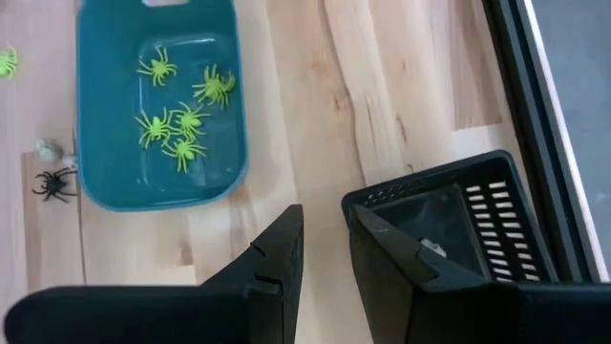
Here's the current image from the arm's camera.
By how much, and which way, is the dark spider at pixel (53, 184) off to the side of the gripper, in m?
0.211 metres left to line up with the dark spider at pixel (53, 184).

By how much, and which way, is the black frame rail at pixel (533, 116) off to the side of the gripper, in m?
0.164 metres right to line up with the black frame rail at pixel (533, 116).

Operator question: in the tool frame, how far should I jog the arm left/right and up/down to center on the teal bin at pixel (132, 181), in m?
Aligning the claw with the teal bin at pixel (132, 181) in the end effector's frame takes 0.137 metres left and 0.032 metres down.

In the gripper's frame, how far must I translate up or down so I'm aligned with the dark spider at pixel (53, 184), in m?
The up/down offset of the dark spider at pixel (53, 184) from the tool axis, in the tool frame, is 0.043 metres down.

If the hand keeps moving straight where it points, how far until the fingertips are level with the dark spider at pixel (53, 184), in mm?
130 millimetres from the fingertips.

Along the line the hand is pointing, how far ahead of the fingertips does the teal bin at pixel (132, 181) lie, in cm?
11.5 centimetres forward.

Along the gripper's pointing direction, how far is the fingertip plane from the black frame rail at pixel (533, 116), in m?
Still 0.138 metres.

